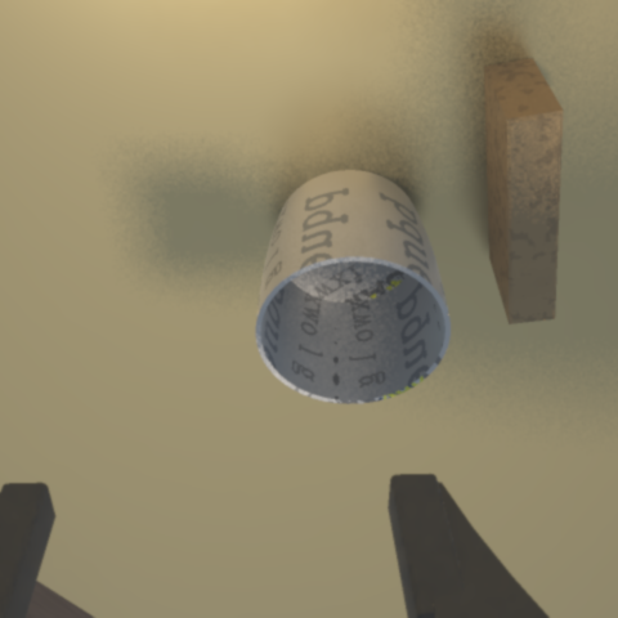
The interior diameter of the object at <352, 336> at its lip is 1.9 inches.
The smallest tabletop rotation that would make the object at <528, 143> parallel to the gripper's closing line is 80°.
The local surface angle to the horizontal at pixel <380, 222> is 88°.
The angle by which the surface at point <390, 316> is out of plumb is 5°.
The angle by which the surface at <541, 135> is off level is 0°.
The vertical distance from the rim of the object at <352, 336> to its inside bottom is 1.7 inches.
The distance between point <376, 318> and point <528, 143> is 3.1 inches.
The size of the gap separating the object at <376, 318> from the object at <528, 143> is 0.7 inches.
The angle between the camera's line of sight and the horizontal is 51°.
